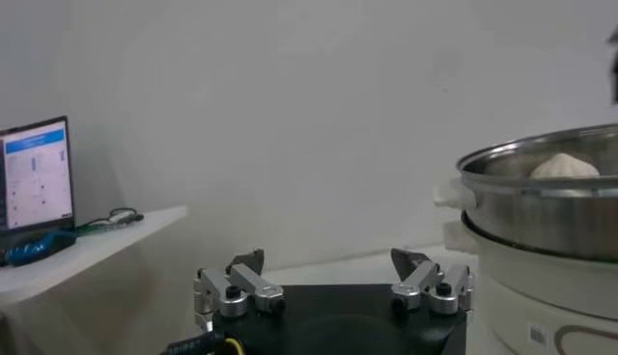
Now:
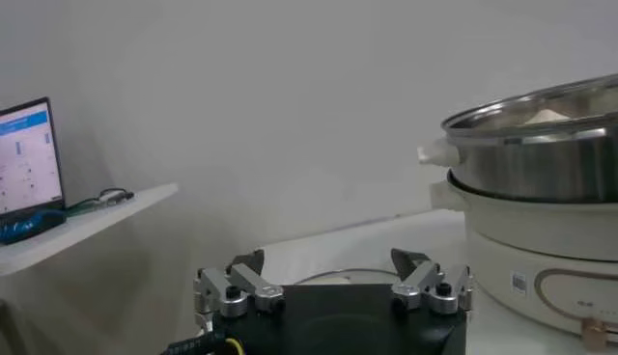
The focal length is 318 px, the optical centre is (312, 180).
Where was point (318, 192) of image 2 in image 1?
[326, 220]
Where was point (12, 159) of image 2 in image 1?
[26, 175]
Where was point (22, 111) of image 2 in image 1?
[40, 128]
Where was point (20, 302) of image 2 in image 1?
[20, 316]
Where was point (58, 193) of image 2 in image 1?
[68, 210]
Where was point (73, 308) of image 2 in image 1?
[73, 325]
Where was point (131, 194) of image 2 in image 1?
[141, 216]
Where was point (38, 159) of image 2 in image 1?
[51, 176]
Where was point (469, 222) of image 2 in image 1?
[485, 267]
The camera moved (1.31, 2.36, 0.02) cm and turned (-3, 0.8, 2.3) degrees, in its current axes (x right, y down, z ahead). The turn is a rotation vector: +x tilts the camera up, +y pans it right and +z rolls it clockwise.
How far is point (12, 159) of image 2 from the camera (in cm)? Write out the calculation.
Match in image 1: (26, 175)
Lens distortion: small
Without the rotation = (26, 175) rotated by (3, -0.8, -2.3) degrees = (17, 170)
Shift in y = 170 − 159 = 11 px
Pixels from centre = 170 − 180 = -10 px
Depth = (focal length × move down − pixels from centre × move ahead) ÷ shift = (318 × 2.36 − (-10) × 0.02) ÷ 11 = (750.48 − (-0.2)) ÷ 11 = 750.68 ÷ 11 = 68.2 cm
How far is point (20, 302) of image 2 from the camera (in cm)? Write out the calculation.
Match in image 1: (20, 316)
Lens distortion: small
Without the rotation = (20, 316) rotated by (3, -0.8, -2.3) degrees = (24, 310)
Shift in y = 310 − 302 = 8 px, too small to triangulate
Depth ≈ 93.1 cm
